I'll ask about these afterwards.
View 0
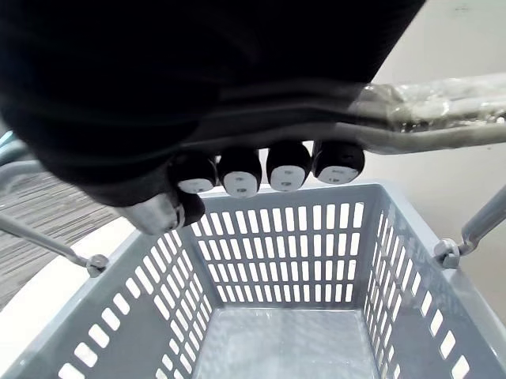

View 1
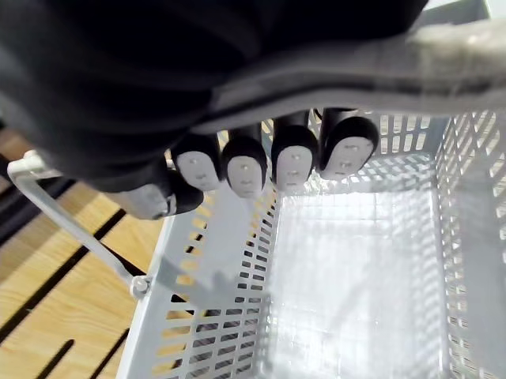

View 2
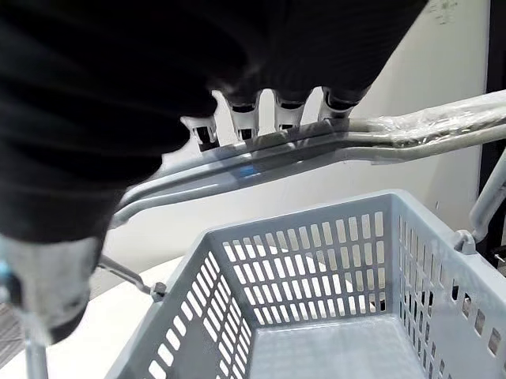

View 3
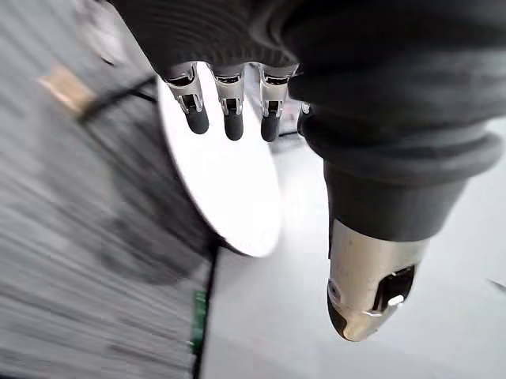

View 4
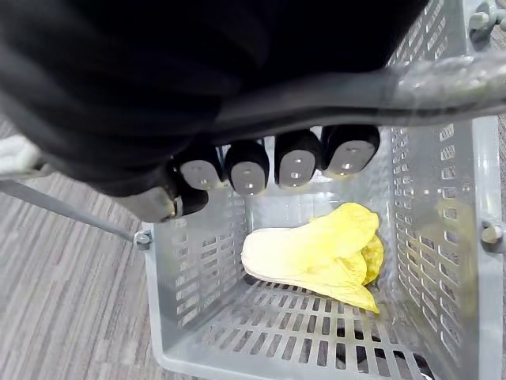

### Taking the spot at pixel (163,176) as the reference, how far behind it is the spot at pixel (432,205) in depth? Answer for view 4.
Approximately 9.7 cm

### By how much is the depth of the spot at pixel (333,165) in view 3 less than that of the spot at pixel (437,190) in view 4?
9.8 cm

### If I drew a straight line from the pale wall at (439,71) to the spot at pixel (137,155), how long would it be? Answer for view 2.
Approximately 62.1 cm

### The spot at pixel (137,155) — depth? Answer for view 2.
Approximately 6.6 cm

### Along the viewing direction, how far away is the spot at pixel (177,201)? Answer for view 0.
Approximately 9.3 cm

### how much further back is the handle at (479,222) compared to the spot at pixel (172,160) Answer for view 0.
Approximately 2.9 cm

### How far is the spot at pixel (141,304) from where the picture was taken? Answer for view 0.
Approximately 22.5 cm

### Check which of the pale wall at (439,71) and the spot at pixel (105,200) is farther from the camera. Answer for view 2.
The pale wall at (439,71)

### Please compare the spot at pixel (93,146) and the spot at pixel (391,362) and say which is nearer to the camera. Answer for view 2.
The spot at pixel (93,146)

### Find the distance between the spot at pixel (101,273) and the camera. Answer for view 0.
Approximately 19.2 cm

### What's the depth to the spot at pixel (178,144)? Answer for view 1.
Approximately 7.5 cm

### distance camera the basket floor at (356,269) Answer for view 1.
Approximately 30.2 cm

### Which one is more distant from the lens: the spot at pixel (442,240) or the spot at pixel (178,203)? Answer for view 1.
The spot at pixel (442,240)

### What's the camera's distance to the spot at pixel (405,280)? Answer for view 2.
Approximately 27.0 cm

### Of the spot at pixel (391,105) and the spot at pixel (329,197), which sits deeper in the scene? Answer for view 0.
The spot at pixel (329,197)

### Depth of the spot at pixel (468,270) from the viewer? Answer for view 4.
Approximately 12.9 cm

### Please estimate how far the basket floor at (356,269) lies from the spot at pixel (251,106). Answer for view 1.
Approximately 29.9 cm

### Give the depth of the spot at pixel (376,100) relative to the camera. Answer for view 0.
Approximately 6.7 cm

